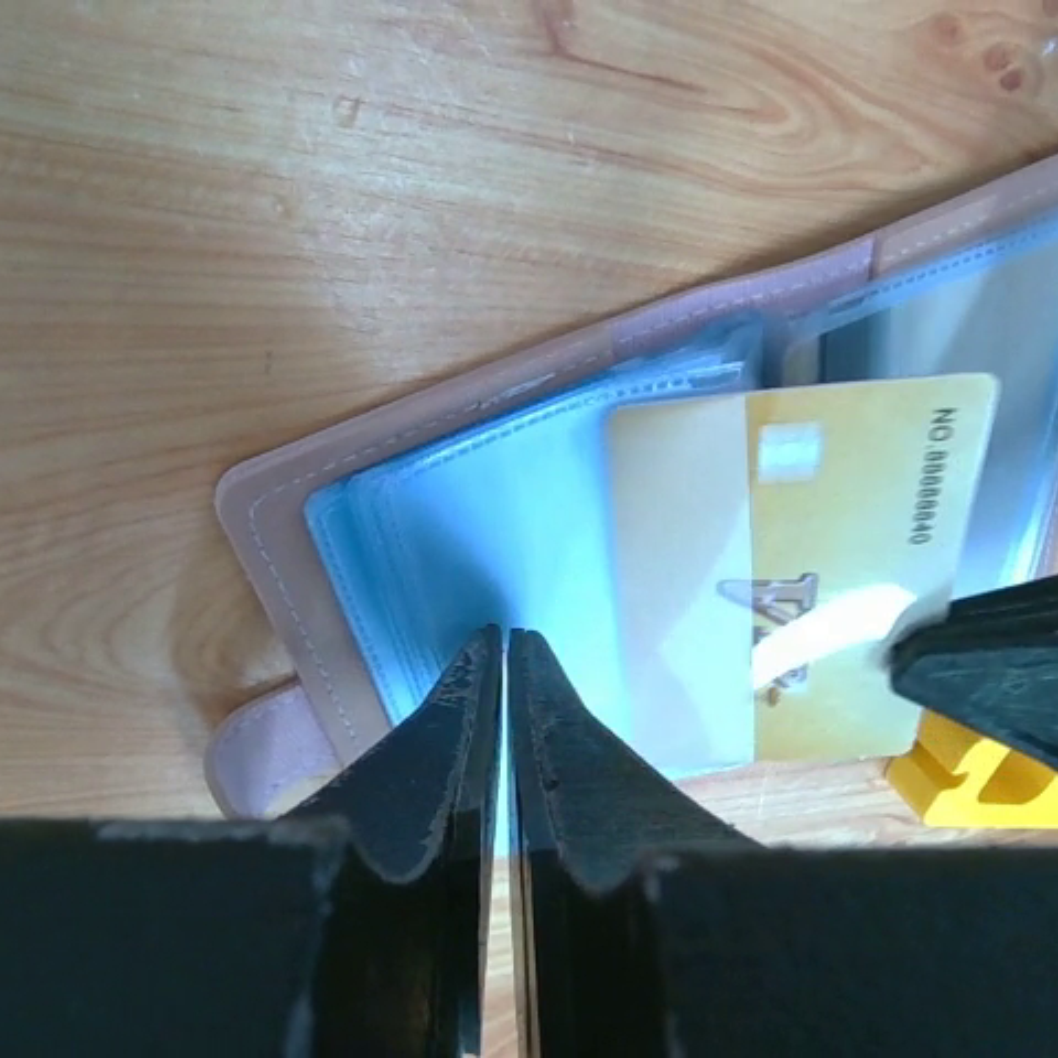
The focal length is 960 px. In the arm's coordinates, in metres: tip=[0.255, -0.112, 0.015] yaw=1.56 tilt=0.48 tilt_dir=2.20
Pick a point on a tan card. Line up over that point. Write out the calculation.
Tan card: pixel (787, 490)
Going straight down, the gripper lands at: (477, 609)
Gap right in the picture ≈ 0.044 m
Gap up in the picture ≈ 0.023 m
Picture right, in the arm's axes = (cos(yaw), sin(yaw)) = (cos(1.56), sin(1.56)) = (0.011, 1.000)
Picture up, in the arm's axes = (-sin(yaw), cos(yaw)) = (-1.000, 0.011)
Move = gap right * picture right + gap up * picture up = 0.044 * (0.011, 1.000) + 0.023 * (-1.000, 0.011) = (-0.023, 0.044) m
Goal = tip + move = (0.255, -0.112) + (-0.023, 0.044) = (0.232, -0.068) m
Length of the move = sqrt((-0.023)^2 + 0.044^2) = 0.050 m
Lined up before the move (within 0.02 m)? 0.050 >= 0.02, so no
